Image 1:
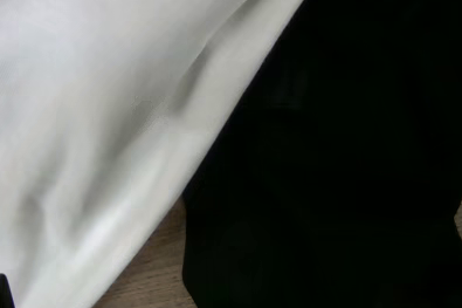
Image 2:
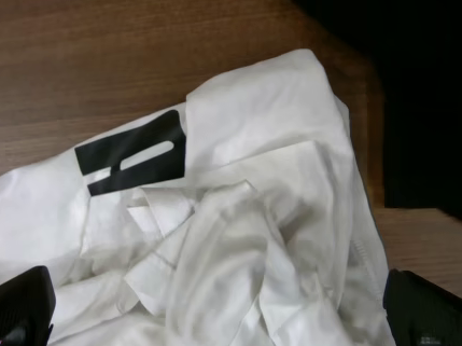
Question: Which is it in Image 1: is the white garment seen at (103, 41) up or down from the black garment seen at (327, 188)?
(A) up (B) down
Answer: (A)

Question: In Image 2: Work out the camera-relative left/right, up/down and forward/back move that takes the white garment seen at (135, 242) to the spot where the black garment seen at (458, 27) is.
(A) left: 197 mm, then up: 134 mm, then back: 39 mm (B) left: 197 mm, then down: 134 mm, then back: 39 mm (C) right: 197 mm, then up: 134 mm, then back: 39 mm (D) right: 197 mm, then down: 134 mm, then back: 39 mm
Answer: (C)

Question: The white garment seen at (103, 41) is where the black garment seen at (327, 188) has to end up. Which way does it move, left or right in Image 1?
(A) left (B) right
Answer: (A)

